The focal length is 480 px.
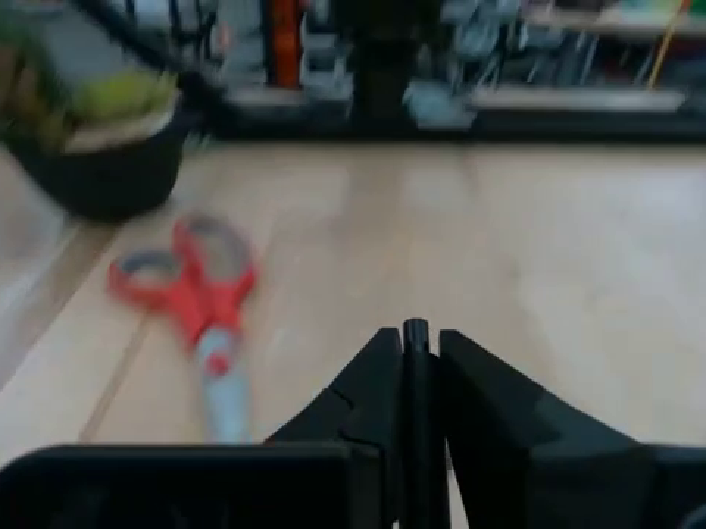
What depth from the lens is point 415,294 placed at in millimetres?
251

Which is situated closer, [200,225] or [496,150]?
[200,225]

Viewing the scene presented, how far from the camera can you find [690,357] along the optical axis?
21.1 centimetres

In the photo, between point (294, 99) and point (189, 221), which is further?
point (294, 99)

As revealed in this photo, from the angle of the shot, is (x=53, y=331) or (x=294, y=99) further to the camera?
(x=294, y=99)

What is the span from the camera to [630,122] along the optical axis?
444 mm

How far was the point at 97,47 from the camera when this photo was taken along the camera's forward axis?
342 millimetres

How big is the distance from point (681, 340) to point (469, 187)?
18.1 cm

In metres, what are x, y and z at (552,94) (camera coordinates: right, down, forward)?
(0.229, -0.195, 0.533)

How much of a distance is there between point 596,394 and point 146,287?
0.22 m

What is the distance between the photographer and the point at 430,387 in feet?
0.30

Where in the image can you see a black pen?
[412, 337]

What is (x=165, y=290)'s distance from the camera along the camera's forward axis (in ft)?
0.79

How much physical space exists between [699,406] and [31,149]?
0.36m

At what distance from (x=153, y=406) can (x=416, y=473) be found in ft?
0.47

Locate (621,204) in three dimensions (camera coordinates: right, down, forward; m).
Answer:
(0.195, -0.043, 0.335)

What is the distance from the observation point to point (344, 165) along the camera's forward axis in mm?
391

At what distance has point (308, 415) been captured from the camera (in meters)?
0.07
